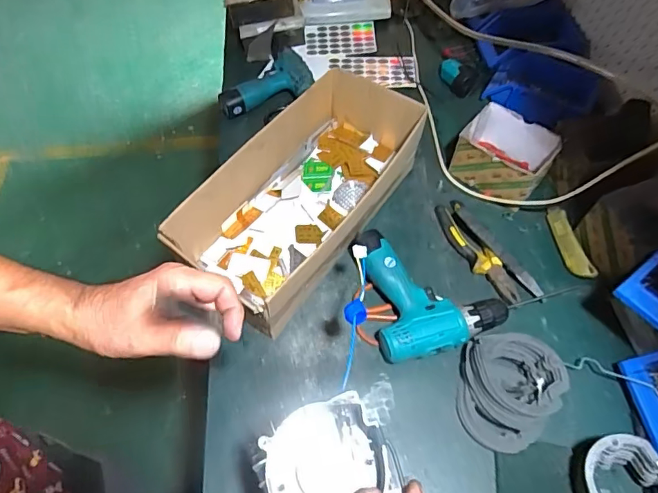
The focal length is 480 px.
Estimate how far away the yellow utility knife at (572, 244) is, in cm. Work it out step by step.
Edges: (549, 209), (586, 279)
Physical size across the line of sight ≈ 12.7 cm
Size in the image = √((586 - 549)² + (279 - 209)²) = 79 px
Depth = focal length × physical size / size in the image = 480 × 12.7 / 79 = 77.2 cm
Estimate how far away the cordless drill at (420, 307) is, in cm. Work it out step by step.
Edges: (375, 229), (411, 359)
Physical size across the line of sight ≈ 20.3 cm
Size in the image = √((411 - 375)² + (359 - 229)²) = 135 px
Depth = focal length × physical size / size in the image = 480 × 20.3 / 135 = 72.2 cm
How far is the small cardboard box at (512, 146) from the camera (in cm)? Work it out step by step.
Edges: (460, 132), (545, 175)
Physical size across the line of sight ≈ 16.5 cm
Size in the image = √((545 - 460)² + (175 - 132)²) = 95 px
Depth = focal length × physical size / size in the image = 480 × 16.5 / 95 = 83.4 cm
